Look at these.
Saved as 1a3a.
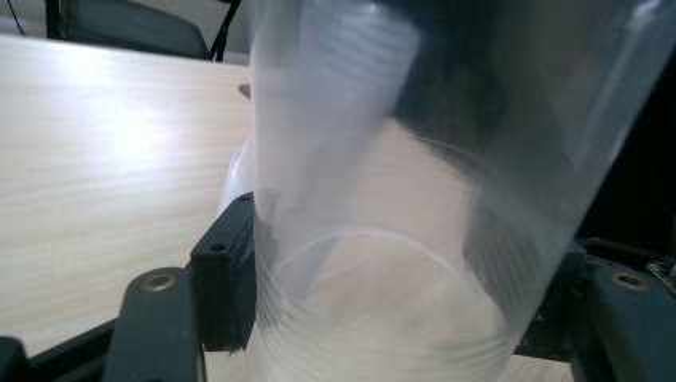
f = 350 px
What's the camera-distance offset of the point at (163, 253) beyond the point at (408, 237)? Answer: 15.9cm.
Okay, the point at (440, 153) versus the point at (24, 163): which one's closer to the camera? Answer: The point at (440, 153).
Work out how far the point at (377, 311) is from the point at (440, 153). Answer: 3.4cm.
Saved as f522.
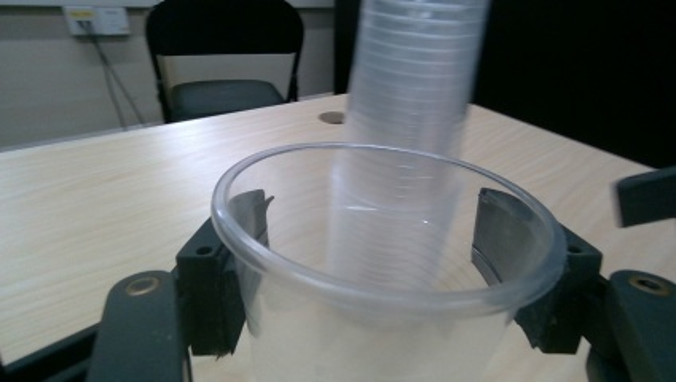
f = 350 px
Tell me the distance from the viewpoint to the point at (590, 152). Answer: 45.5cm.
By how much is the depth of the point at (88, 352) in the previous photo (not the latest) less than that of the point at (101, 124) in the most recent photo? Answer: 119.6cm.
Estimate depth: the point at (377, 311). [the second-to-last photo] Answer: 7.1cm.
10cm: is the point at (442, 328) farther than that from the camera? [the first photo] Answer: No.
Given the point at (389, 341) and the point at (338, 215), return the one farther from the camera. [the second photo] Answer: The point at (338, 215).
